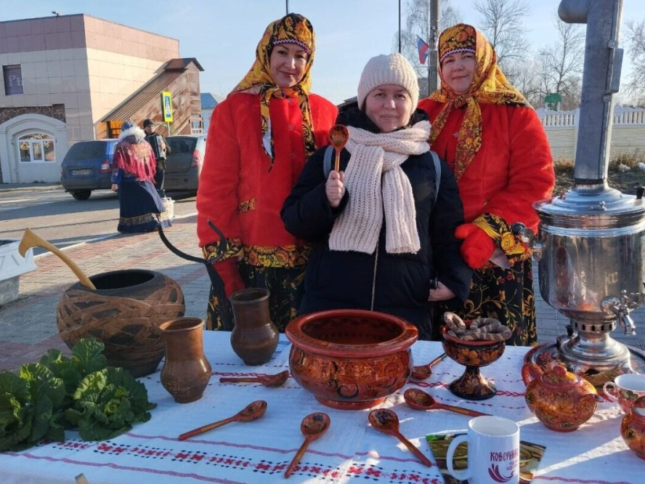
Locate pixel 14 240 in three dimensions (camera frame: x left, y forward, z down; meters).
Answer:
(2.88, 5.16, -0.01)

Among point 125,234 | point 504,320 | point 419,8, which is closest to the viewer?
point 504,320

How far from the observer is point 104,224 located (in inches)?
380

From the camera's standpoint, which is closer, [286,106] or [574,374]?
[574,374]

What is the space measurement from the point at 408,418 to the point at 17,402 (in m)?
0.89

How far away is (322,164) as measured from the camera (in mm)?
1975

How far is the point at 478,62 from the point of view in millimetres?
2107

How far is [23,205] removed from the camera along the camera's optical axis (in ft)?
44.1

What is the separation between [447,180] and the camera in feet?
6.43

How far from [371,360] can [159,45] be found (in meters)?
24.3

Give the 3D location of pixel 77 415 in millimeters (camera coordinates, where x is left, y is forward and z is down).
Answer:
(559, 1262, 395)

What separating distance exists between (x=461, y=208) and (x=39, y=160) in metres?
21.3

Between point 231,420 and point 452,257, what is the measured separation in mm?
991

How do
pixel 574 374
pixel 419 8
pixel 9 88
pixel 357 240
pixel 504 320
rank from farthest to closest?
pixel 419 8 > pixel 9 88 > pixel 504 320 > pixel 357 240 > pixel 574 374

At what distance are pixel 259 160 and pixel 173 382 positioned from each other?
3.68ft

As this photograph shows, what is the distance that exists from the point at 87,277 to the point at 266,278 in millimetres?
870

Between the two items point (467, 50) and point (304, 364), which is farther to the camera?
point (467, 50)

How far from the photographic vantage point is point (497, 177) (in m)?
2.12

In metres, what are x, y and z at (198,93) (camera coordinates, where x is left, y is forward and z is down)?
(5.48, 24.50, -6.57)

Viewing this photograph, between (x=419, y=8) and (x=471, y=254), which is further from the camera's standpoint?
(x=419, y=8)

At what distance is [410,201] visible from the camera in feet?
5.99

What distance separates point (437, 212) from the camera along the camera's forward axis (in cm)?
195

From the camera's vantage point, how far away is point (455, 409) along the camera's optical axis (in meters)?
1.31
